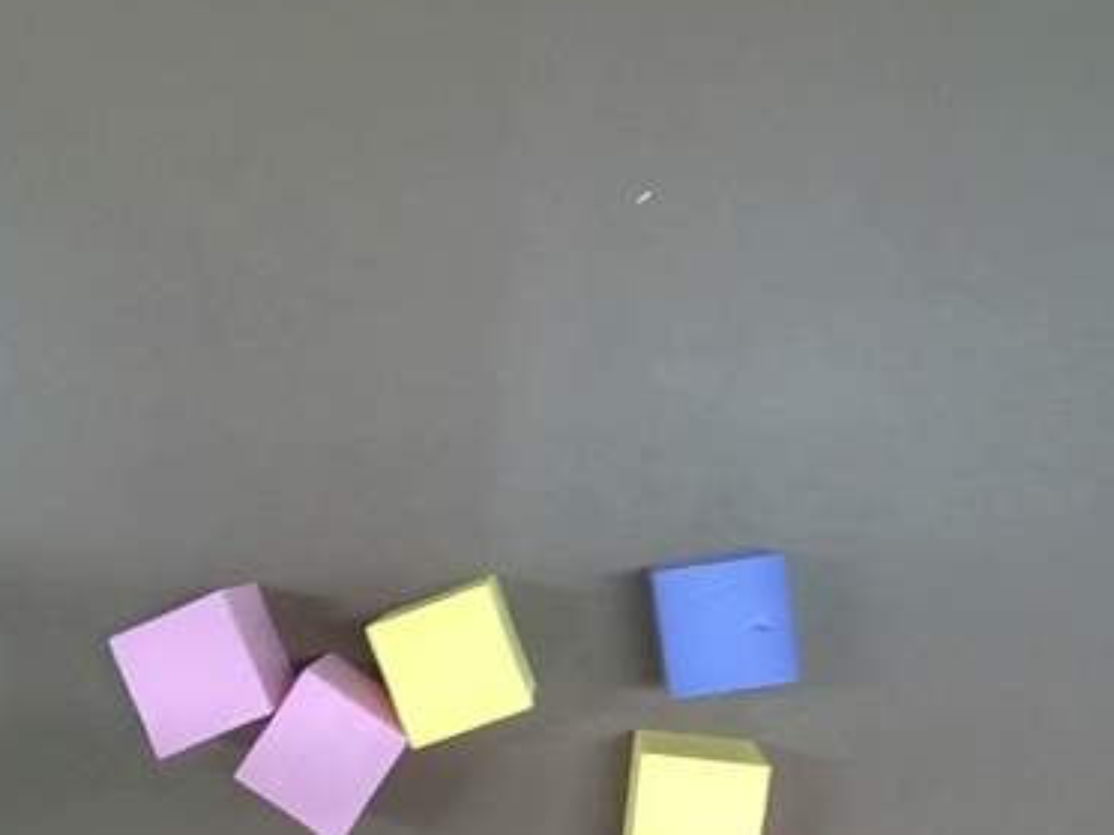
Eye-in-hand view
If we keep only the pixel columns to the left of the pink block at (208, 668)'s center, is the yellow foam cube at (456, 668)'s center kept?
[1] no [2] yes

1

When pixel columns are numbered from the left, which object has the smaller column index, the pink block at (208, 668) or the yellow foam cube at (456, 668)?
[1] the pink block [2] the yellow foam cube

1

